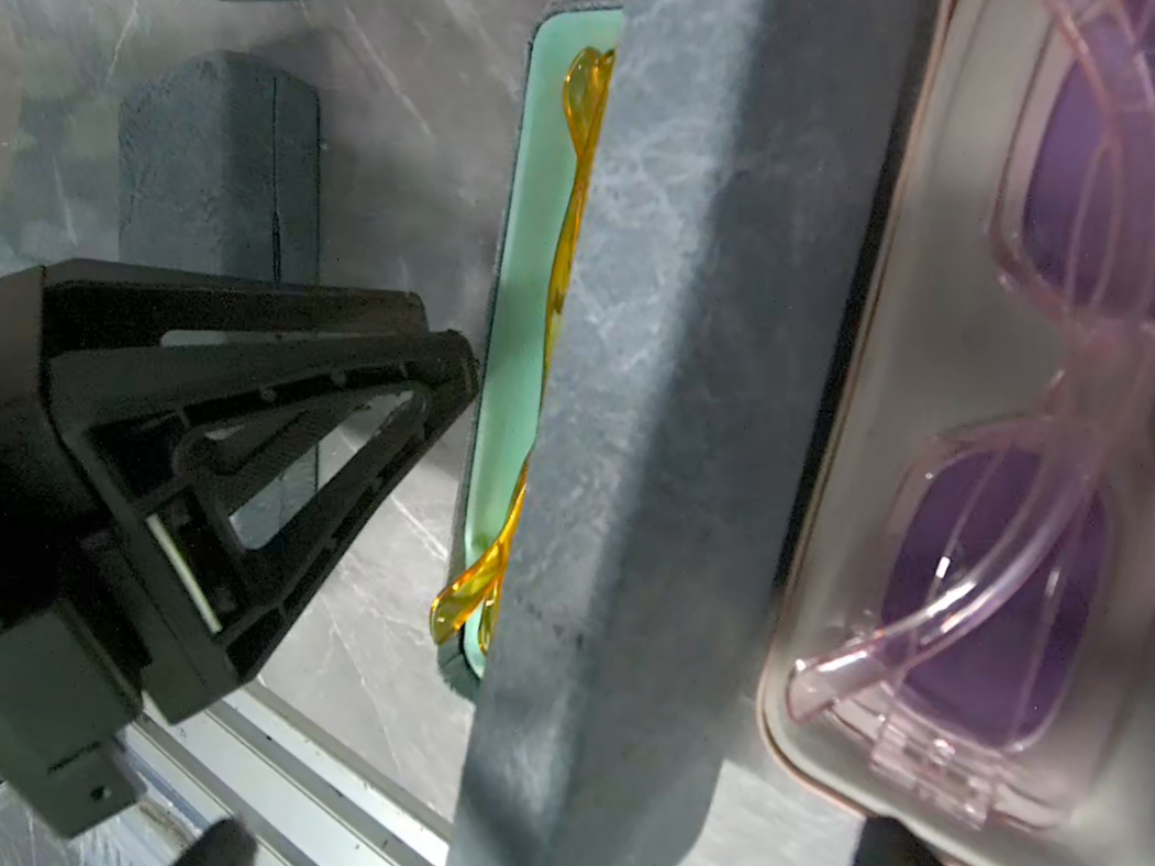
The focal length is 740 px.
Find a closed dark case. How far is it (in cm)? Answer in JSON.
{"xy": [224, 174], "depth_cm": 21.2}
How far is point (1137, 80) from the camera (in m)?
0.12
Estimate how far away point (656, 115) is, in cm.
8.6
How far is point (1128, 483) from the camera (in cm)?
12.3
